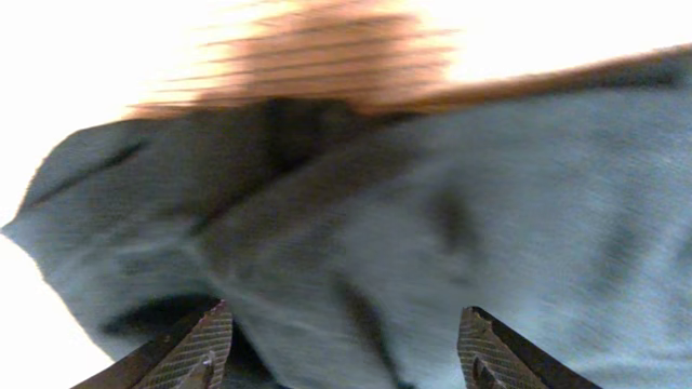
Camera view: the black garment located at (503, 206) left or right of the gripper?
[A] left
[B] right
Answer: [B] right
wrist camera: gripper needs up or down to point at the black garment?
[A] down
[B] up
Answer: [B] up
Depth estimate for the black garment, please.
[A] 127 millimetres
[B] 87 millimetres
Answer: [A] 127 millimetres
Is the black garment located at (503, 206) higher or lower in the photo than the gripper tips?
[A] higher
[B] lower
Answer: [A] higher
